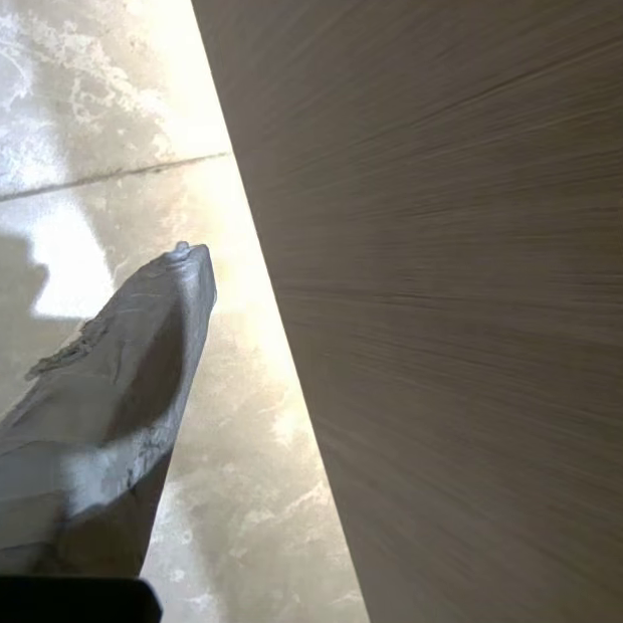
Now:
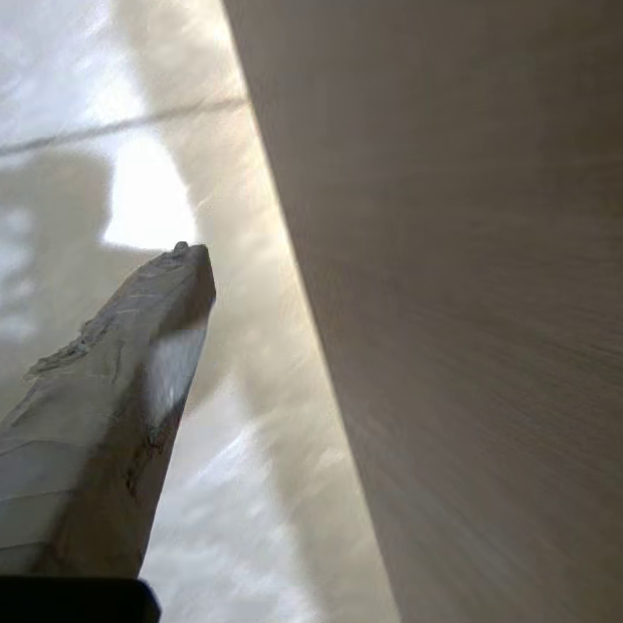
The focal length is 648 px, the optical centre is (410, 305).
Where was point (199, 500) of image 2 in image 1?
hidden
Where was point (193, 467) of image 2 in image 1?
hidden
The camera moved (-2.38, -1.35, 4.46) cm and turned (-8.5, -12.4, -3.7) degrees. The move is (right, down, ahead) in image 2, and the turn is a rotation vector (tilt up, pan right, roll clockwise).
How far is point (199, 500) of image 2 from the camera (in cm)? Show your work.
In image 1: hidden, so can't triangulate
Depth ≈ 50.8 cm
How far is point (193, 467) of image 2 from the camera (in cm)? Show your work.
In image 1: hidden, so can't triangulate
Depth ≈ 50.3 cm
